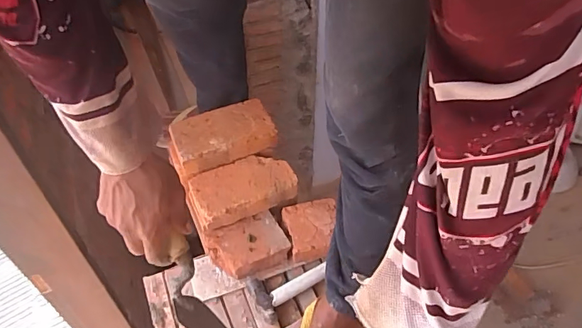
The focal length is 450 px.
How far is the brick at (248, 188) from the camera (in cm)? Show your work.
Endpoints: (189, 209), (293, 171)
Actual size ≈ 22.0 cm
Size in pixels = √((293 − 189)² + (209 − 171)²) = 111 px
Distance from the camera = focal length × actual size ÷ size in pixels = 450 × 22.0 ÷ 111 = 89.2 cm
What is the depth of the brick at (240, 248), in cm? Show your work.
Endpoints: (211, 261), (286, 235)
Actual size ≈ 15.1 cm
Size in pixels = √((286 − 211)² + (261 − 235)²) = 79 px
Distance from the camera = focal length × actual size ÷ size in pixels = 450 × 15.1 ÷ 79 = 86.0 cm
